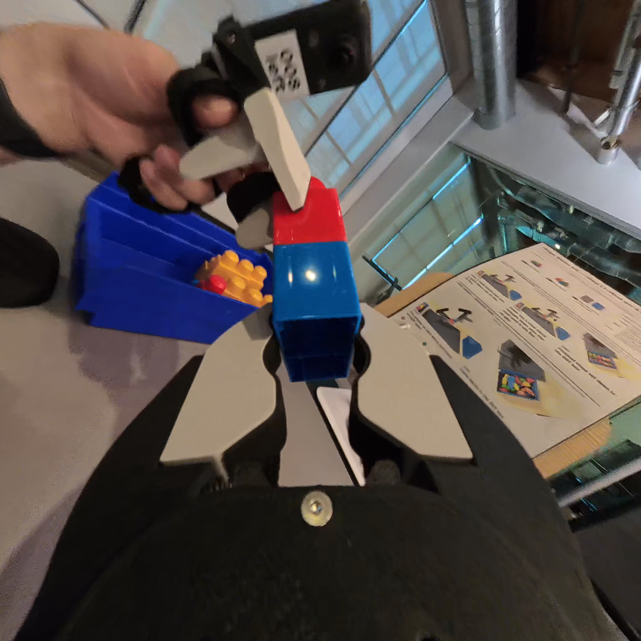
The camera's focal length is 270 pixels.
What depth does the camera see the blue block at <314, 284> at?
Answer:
The blue block at <314, 284> sits about 4.0 inches away.
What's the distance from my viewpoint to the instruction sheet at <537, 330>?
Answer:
The depth is 16.6 inches.
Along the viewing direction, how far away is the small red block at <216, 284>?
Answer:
I'd estimate 14.4 inches.
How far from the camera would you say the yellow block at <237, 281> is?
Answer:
The camera is 16.0 inches from the yellow block at <237, 281>.
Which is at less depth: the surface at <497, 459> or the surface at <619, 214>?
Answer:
The surface at <497, 459>, by the look of it.
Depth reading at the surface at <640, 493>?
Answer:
Depth: 22.5 inches.
